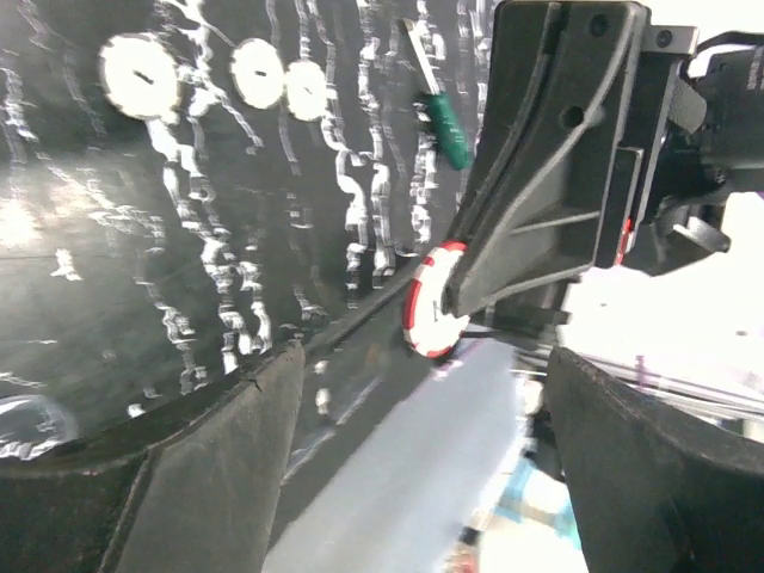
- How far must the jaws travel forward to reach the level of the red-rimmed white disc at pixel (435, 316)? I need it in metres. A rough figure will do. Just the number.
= 0.02
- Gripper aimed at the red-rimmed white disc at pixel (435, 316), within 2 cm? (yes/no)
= yes
